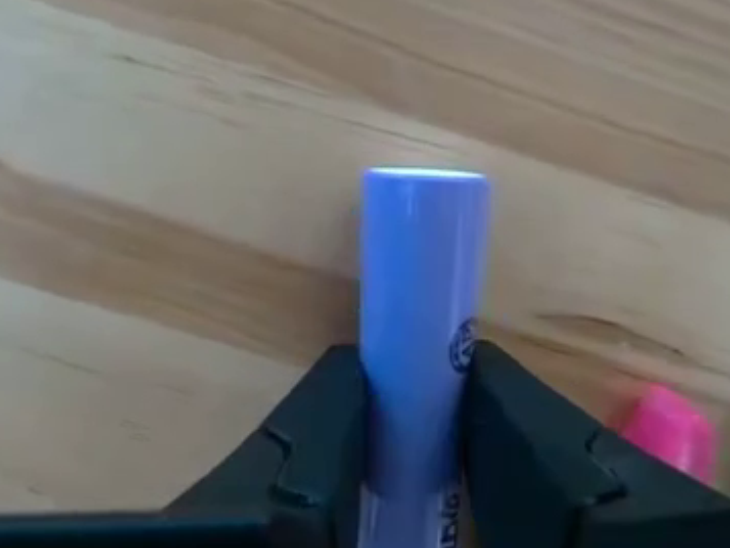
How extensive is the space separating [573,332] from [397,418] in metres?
0.03

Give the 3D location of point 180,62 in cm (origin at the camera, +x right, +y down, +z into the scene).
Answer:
(-2.5, -2.9, 8.9)

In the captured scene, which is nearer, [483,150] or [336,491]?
[336,491]

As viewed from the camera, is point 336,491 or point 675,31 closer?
point 336,491

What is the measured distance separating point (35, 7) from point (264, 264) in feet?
0.15

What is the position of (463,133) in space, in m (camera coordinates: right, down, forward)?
(0.014, -0.020, 0.093)

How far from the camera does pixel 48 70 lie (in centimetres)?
8.9

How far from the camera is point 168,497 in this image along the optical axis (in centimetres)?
10.3

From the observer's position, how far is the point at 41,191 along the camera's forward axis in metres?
0.09

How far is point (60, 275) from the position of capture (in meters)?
0.10

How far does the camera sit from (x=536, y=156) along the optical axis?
0.09m

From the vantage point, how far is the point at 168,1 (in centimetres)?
8.7

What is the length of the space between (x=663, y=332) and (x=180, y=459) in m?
0.08

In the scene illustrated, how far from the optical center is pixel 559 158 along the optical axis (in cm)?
9.4

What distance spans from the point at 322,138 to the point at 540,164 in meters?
0.03

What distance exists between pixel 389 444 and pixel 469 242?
29 millimetres

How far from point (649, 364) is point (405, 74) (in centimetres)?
5.7

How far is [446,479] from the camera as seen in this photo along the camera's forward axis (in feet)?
0.30

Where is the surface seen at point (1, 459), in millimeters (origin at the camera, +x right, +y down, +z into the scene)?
(-56, 29, 101)

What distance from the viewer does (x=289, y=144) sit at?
92 mm

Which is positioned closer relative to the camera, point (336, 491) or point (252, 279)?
point (336, 491)
